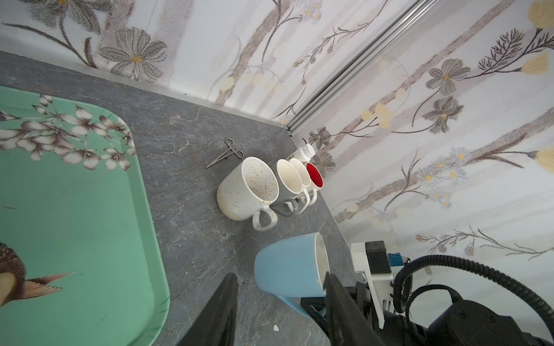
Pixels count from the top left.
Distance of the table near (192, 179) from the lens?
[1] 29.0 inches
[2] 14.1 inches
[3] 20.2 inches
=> 2
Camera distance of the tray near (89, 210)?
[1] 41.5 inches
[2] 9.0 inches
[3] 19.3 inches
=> 2
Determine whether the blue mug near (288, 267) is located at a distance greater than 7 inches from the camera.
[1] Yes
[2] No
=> 1
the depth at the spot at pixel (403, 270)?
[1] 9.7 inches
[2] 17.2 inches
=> 1
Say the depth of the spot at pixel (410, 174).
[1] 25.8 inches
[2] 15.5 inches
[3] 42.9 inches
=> 1
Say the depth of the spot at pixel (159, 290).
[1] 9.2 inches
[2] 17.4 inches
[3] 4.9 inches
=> 1
